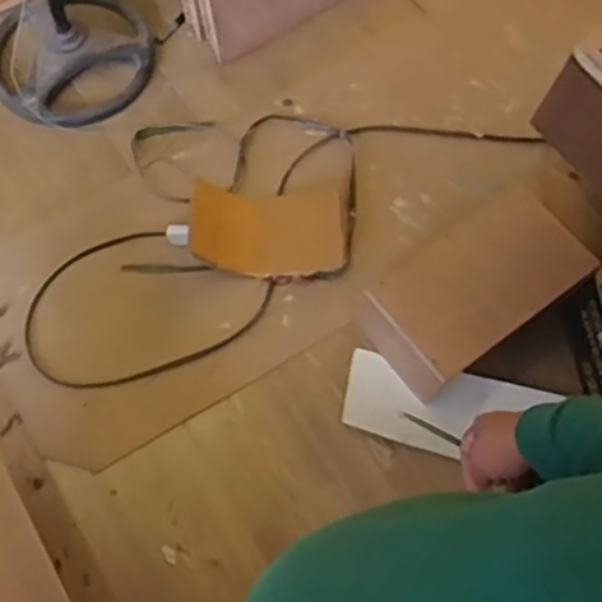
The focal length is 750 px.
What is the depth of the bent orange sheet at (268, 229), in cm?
156.5
